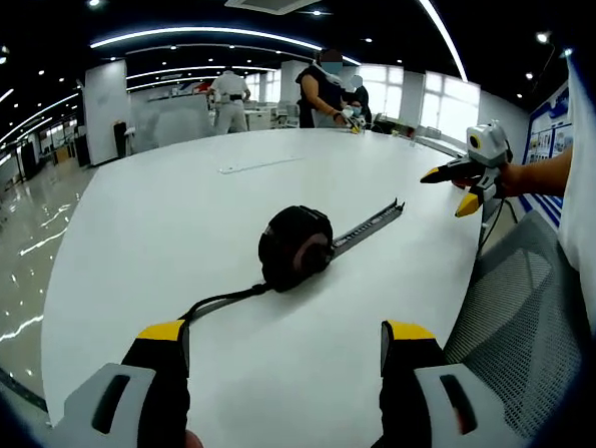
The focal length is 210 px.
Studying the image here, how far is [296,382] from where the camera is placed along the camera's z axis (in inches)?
5.79

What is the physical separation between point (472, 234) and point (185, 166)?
2.706 feet

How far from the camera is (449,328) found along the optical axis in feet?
0.613

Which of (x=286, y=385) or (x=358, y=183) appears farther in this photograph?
(x=358, y=183)

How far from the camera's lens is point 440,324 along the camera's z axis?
19.4cm

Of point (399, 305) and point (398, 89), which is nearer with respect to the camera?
point (399, 305)

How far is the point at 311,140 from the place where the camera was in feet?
3.314

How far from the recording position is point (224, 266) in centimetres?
26.0

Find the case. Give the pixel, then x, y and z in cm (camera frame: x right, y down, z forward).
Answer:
(295,246), at (-0.2, 2.1, 20.1)

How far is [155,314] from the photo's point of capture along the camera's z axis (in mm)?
181

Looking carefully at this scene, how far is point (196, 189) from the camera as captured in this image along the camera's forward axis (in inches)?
17.63

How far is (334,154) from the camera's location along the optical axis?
2.607 feet

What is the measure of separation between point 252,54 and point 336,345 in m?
6.991

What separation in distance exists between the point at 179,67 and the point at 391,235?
22.474 feet

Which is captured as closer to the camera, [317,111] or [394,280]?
[394,280]

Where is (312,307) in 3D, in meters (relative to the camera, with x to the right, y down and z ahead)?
(0.016, 0.091, 0.219)

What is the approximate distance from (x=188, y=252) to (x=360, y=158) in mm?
718

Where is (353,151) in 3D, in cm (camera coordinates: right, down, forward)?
(24.5, -32.0, 88.1)
